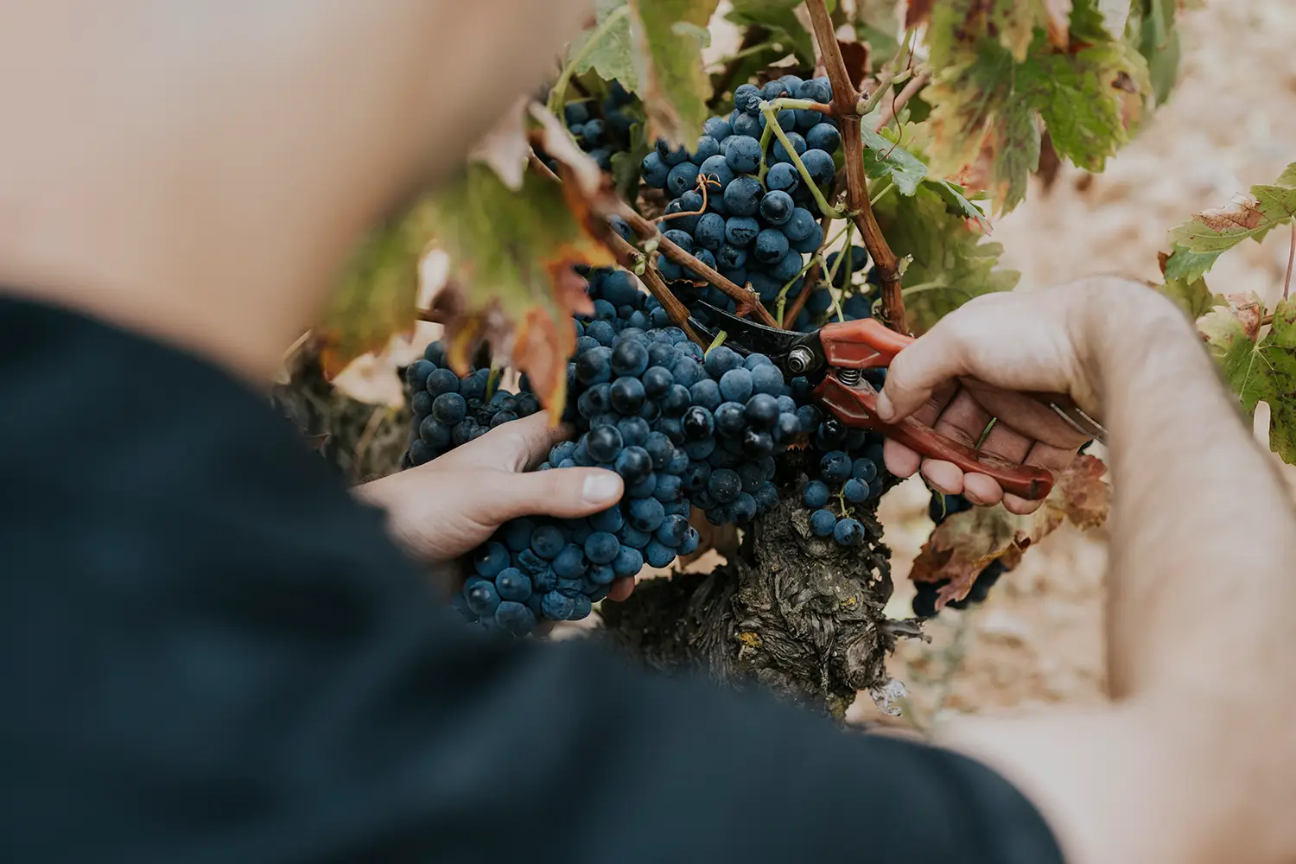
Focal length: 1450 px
Along the camera's viewing axis, the bunch of dark grapes at <743, 197> is 67.9 centimetres out.
The distance between the camera and the red-tinged leaf at <515, 274> comes out to 56.7 centimetres.
Comparing the pruning shears with the brown dried leaf at <1008, 530>, the nearer to the camera is the pruning shears.
The red shear handle at <930, 441> is at a depth of 69.7 centimetres.
The image puts point <385, 125> at a depth of 41.5 centimetres.
As far as I can tell, point <196, 657> is 38.7 centimetres from the camera.
